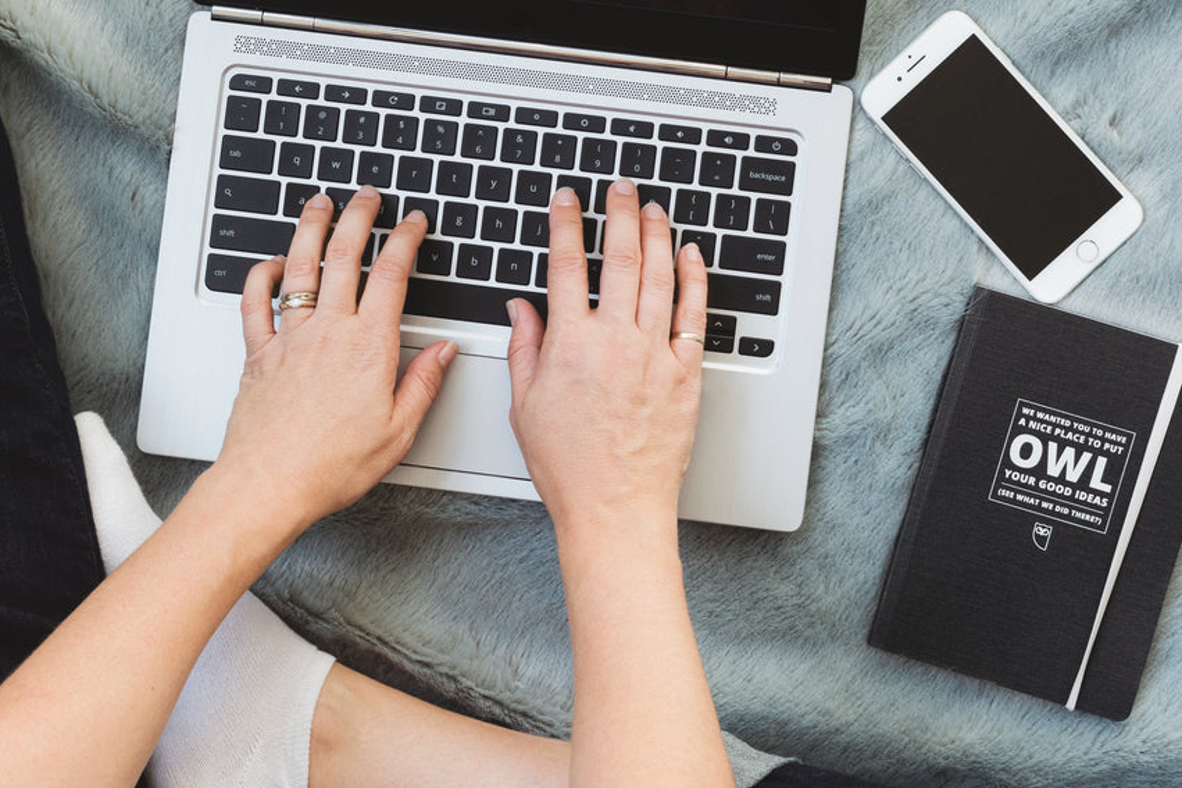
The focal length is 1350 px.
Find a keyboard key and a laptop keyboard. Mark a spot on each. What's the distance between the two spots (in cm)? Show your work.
Keyboard key: pixel (250, 234), depth ~ 62.8 cm
Laptop keyboard: pixel (499, 192), depth ~ 62.6 cm
Offset in the image plane ~ 11.8 cm
Depth offset = 62.8 - 62.6 = 0.2 cm
Straight-line distance = sqrt(offset in the image plane**2 + depth offset**2) = sqrt(11.8**2 + 0.2**2) = 11.8 cm
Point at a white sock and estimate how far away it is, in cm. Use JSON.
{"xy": [218, 705], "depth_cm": 65.9}
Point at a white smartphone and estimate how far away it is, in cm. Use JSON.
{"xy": [1002, 156], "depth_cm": 64.9}
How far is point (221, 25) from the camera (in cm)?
63.0
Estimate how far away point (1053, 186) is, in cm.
64.8
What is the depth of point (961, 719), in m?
0.669
